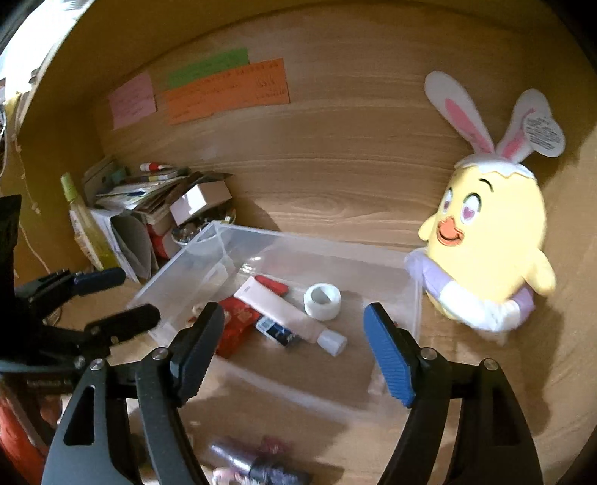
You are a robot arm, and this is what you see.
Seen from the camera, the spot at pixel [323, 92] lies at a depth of 246 mm.
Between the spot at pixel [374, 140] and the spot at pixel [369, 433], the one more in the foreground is the spot at pixel [369, 433].
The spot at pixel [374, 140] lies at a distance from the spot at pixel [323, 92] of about 87 mm.
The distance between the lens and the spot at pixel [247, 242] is 292 mm.
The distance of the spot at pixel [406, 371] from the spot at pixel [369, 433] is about 149 mm.
